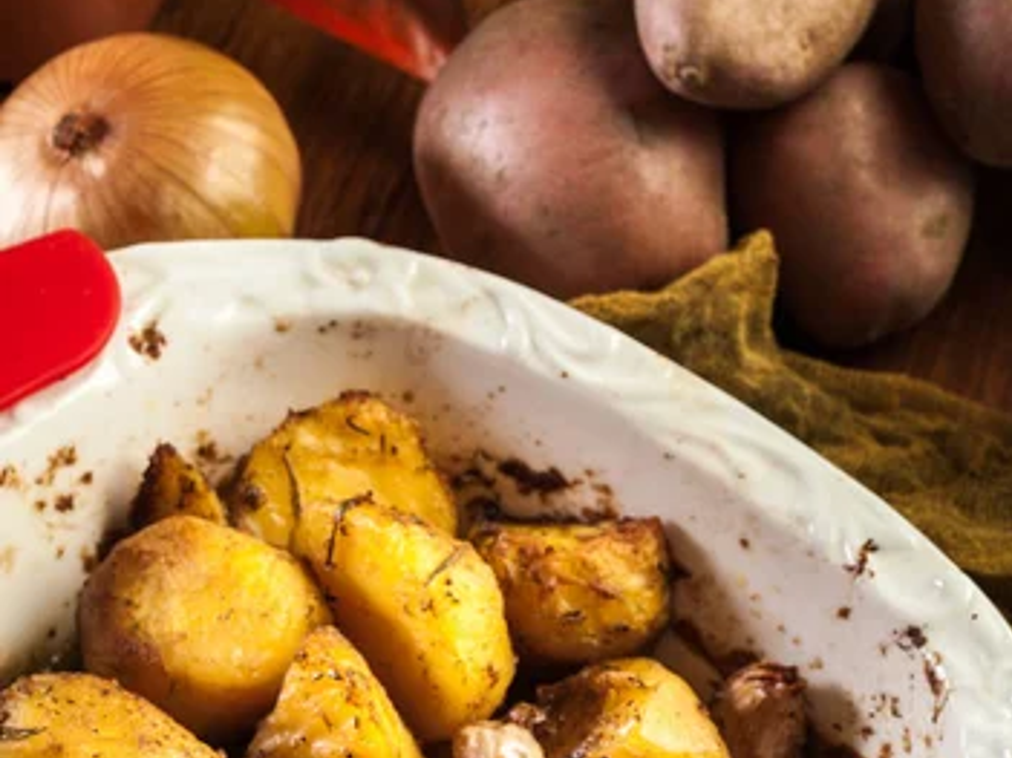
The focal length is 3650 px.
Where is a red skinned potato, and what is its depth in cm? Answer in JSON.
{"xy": [569, 154], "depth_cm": 95.0}
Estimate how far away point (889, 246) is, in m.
0.967
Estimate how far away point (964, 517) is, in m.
0.942
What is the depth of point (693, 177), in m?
0.958
